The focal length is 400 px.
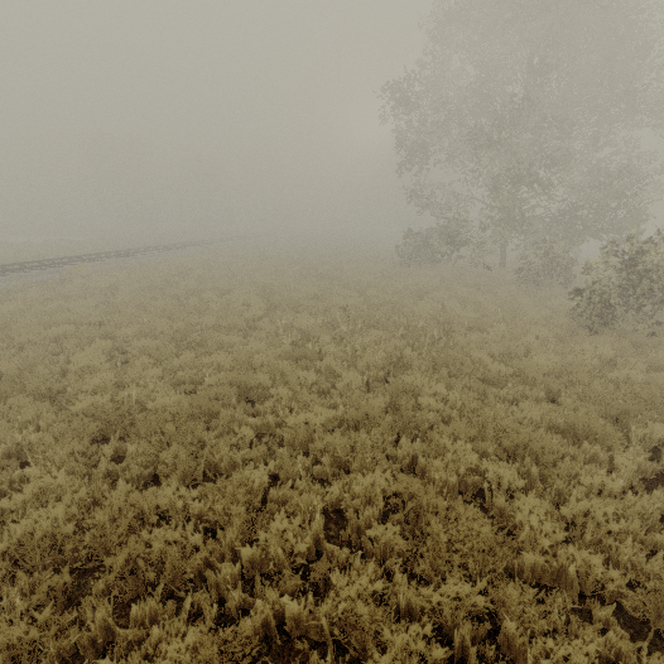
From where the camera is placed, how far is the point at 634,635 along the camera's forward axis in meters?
3.43

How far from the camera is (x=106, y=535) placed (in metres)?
4.30

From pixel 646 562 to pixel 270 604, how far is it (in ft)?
13.2

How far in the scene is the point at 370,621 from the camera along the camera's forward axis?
309 cm

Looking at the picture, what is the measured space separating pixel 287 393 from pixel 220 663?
4.33m

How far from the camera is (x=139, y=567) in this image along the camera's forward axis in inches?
154

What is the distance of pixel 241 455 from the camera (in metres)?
5.89

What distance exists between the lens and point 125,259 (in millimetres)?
26202

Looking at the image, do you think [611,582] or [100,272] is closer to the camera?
[611,582]

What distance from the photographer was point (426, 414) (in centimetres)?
677

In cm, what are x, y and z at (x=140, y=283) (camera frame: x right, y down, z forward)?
(-868, -216, 1900)

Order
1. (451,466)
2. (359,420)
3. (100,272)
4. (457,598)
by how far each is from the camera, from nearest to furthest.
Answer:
(457,598) < (451,466) < (359,420) < (100,272)

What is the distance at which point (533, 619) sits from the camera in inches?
127

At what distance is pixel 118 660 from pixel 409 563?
2765 millimetres

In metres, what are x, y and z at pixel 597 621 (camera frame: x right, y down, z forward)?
(2.43, 2.66, 3.45)

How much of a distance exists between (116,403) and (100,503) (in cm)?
262

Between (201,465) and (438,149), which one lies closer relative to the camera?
(201,465)

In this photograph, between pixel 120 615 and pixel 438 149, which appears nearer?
pixel 120 615

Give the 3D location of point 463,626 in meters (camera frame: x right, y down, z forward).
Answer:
(1.12, 2.51, 3.26)

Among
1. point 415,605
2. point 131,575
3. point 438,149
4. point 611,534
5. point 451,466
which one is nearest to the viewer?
point 415,605

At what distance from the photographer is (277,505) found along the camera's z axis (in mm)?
4797
